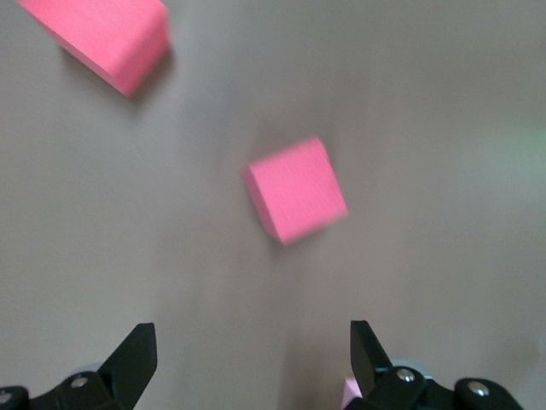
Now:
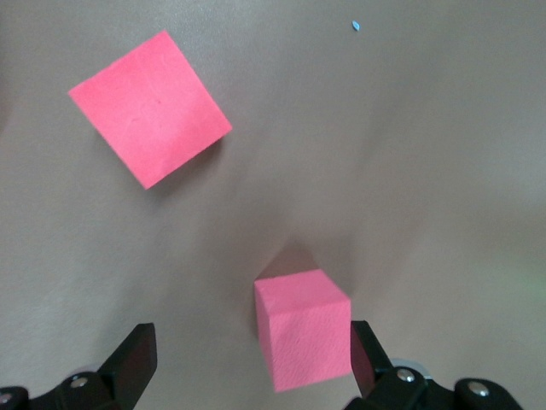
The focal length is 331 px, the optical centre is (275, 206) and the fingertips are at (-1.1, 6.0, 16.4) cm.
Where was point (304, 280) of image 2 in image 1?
[290, 152]
